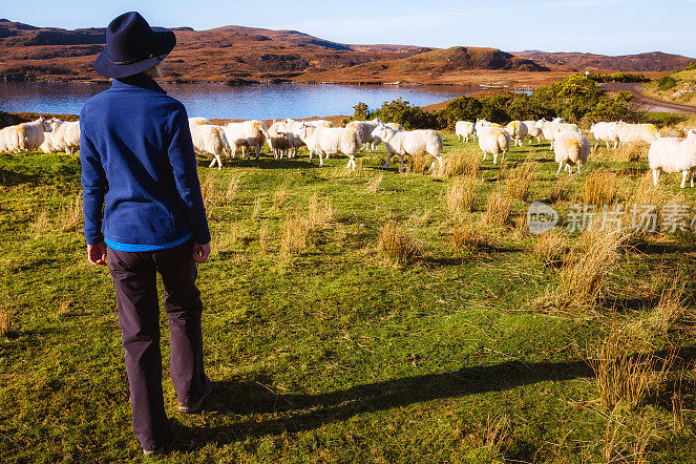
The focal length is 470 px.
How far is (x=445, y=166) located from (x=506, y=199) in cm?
398

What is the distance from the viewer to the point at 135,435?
3333 millimetres

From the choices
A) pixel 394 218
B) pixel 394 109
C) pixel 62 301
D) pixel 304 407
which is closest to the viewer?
pixel 304 407

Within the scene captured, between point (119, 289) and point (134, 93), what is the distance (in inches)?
48.3

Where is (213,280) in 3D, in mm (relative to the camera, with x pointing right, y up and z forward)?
(-1761, -636, 6157)

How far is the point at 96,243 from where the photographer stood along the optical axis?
10.0 feet

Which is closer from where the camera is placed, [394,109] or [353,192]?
[353,192]

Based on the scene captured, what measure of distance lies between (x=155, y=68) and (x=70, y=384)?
8.93 feet

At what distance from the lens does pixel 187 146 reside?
2.83 metres

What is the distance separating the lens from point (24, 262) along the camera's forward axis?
6.69 metres

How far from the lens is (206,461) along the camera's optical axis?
3179mm

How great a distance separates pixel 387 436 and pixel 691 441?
213 centimetres

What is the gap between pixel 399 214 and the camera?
363 inches

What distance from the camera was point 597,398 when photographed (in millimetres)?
3801

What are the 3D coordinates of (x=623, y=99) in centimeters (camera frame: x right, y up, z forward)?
(1876, 908, 3219)

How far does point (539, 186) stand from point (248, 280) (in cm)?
810

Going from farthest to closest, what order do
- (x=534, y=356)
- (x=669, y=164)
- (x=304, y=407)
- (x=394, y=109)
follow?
(x=394, y=109)
(x=669, y=164)
(x=534, y=356)
(x=304, y=407)

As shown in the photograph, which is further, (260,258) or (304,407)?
(260,258)

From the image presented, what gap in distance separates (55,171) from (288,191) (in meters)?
5.97

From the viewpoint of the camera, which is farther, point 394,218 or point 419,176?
point 419,176

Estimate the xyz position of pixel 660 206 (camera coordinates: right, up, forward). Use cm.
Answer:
(548, 46, 834)

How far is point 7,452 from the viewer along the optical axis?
3.17 m

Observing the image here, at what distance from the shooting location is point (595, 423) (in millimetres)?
3579
